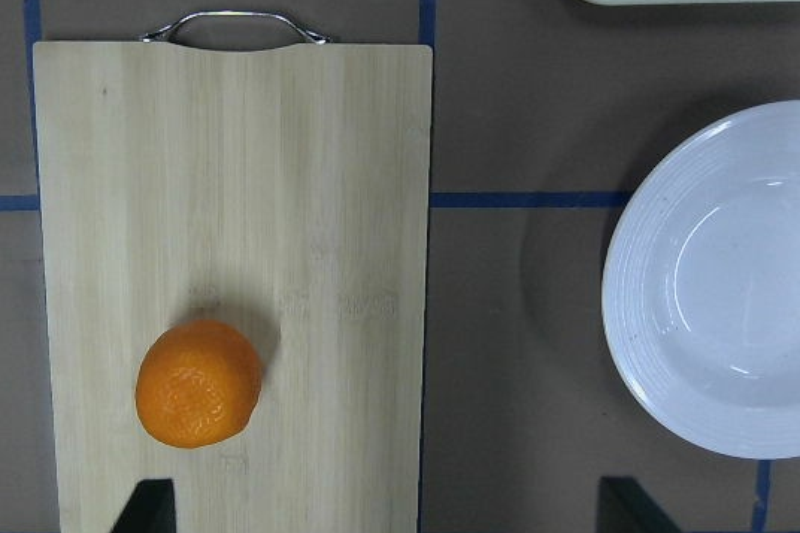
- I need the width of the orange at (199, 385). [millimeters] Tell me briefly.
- A grasp on the orange at (199, 385) requires a jaw opening of about 72 millimeters.
